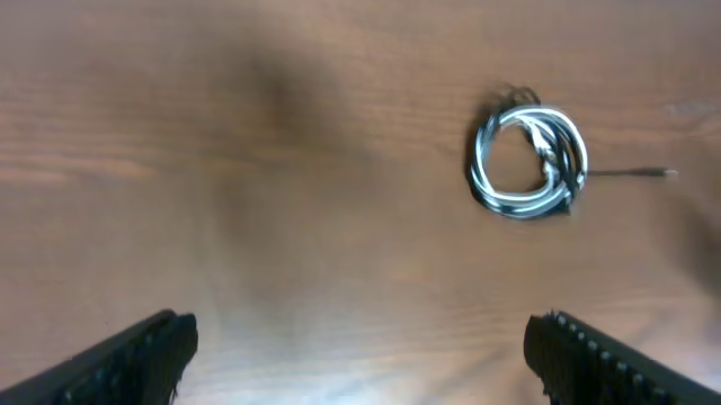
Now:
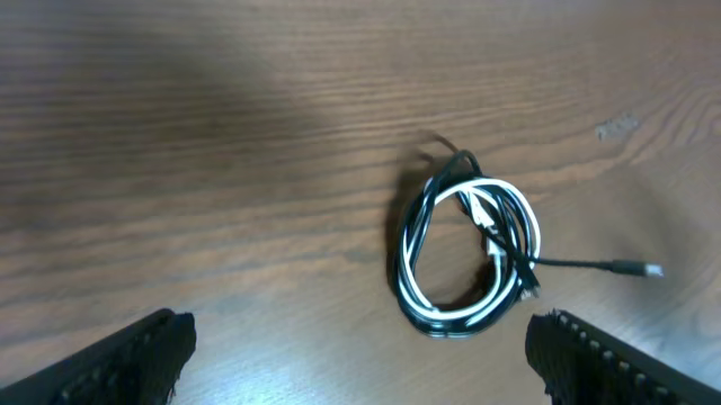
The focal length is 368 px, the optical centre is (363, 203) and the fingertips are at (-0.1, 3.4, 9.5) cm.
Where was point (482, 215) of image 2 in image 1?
[541, 141]
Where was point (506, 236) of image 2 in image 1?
[559, 158]
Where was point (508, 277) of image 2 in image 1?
[558, 185]
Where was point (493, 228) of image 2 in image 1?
[550, 150]
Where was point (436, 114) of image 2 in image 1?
[513, 71]
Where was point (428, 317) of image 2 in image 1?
[491, 195]
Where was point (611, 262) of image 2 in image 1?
[639, 170]
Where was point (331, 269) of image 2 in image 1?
[426, 152]
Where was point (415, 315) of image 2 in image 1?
[481, 193]
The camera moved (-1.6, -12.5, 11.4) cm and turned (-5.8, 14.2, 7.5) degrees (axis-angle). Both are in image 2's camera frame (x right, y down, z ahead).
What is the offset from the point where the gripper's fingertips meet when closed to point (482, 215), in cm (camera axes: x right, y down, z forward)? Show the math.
Same point in image 1: (541, 141)
Lens distortion: small
With the camera's turn undone = (541, 141) rotated by (5.8, -14.2, -7.5) degrees = (431, 93)
Shift in y = 93 - 215 = -122 px
Pixels from centre = 93 - 203 = -110 px
Depth = (focal length * move down - pixels from centre * move ahead) / shift = (368 * (-12.5) - (-110) * 11.4) / (-122) = (-4600 - (-1254)) / (-122) = -3346 / (-122) = 27.4 cm
Right of the camera = (x - centre x) * depth / focal length = (482 - 363) * 27.4 / 368 = 8.9 cm
Down from the camera = (y - centre y) * depth / focal length = (215 - 203) * 27.4 / 368 = 0.9 cm
Offset = (right, down, depth) - fingertips = (8.9, 0.9, 27.4) - (-0.1, 3.4, 9.5) = (9.0, -2.5, 17.9) cm
Between the fingers? no
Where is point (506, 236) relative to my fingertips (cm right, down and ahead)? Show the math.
Same point in image 1: (559, 158)
Lens distortion: small
With the camera's turn undone = (559, 158) rotated by (5.8, -14.2, -7.5) degrees = (447, 107)
Shift in y = 107 - 236 = -129 px
Pixels from centre = 107 - 203 = -96 px
Depth = (focal length * move down - pixels from centre * move ahead) / shift = (368 * (-12.5) - (-96) * 11.4) / (-129) = (-4600 - (-1094.4)) / (-129) = -3505.6 / (-129) = 27.2 cm
Right of the camera = (x - centre x) * depth / focal length = (506 - 363) * 27.2 / 368 = 10.6 cm
Down from the camera = (y - centre y) * depth / focal length = (236 - 203) * 27.2 / 368 = 2.4 cm
Offset = (right, down, depth) - fingertips = (10.6, 2.4, 27.2) - (-0.1, 3.4, 9.5) = (10.7, -1.0, 17.7) cm
Between the fingers? no
